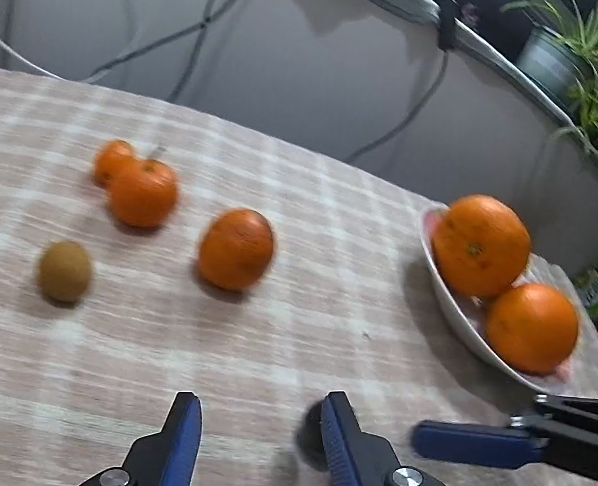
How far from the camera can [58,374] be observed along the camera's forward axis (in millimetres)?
120

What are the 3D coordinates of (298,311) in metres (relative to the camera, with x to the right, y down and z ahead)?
(0.000, 0.036, 0.206)

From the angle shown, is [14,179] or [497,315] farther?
[497,315]

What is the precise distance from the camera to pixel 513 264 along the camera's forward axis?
248 millimetres

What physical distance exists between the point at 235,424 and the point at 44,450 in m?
0.073

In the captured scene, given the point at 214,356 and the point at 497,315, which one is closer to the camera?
the point at 214,356

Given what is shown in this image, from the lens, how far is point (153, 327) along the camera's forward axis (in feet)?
0.519

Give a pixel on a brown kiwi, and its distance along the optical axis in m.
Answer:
(63,270), 0.138 m

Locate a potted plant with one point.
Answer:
(582,58)

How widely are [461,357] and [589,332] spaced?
343 millimetres

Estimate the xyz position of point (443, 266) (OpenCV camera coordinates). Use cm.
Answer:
(10.4, 1.4, 27.3)

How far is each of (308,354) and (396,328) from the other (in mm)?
73

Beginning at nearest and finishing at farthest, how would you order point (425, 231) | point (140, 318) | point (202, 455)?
point (202, 455), point (140, 318), point (425, 231)

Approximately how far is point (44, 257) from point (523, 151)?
660mm

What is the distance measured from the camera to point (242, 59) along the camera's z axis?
0.438 metres

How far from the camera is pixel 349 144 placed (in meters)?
0.537

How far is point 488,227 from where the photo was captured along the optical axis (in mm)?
249

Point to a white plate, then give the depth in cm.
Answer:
(455,306), 22.0 cm

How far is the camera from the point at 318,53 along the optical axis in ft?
1.457

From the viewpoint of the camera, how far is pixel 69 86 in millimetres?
268
